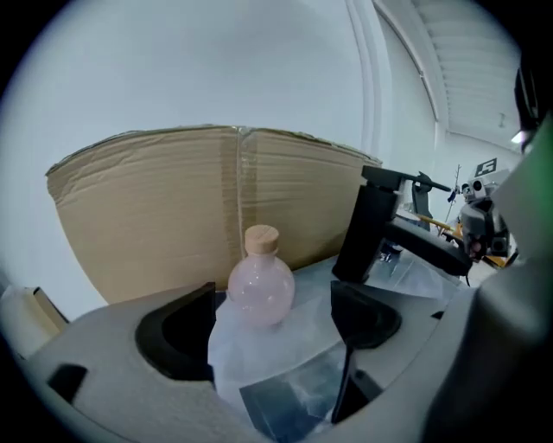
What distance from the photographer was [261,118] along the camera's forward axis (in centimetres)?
15.0

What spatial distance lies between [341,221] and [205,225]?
0.234 m

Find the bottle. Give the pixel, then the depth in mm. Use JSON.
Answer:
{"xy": [260, 291], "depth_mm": 108}

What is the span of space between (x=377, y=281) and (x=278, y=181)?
242 mm

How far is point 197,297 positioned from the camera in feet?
0.219

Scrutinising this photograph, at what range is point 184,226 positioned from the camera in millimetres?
134

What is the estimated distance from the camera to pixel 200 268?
0.158m

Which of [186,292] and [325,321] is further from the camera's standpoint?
[325,321]

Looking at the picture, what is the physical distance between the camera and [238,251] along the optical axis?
0.568ft

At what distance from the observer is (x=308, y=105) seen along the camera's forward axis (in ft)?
0.552

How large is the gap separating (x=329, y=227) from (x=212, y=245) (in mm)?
197

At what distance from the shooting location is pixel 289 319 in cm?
13.8

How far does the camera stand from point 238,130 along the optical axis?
12.3cm

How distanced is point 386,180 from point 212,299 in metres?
0.211

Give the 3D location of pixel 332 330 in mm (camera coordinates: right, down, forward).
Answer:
(67, 134, 125)

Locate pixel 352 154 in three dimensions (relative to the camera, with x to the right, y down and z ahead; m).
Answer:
(0.132, -0.116, 0.195)

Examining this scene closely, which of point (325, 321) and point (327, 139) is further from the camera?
point (327, 139)

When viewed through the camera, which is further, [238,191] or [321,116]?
[321,116]
